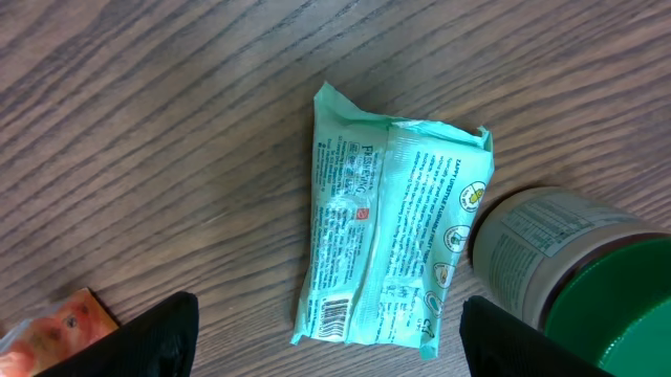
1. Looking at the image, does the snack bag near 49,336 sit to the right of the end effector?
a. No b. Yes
a
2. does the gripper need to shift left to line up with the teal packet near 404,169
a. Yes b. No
b
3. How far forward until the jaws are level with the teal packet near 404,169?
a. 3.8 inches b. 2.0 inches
b
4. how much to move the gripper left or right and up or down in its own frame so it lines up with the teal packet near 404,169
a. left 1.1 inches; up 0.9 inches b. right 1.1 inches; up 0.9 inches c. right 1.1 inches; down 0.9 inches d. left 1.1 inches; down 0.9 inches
b
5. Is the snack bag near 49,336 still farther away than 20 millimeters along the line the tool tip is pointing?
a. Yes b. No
a
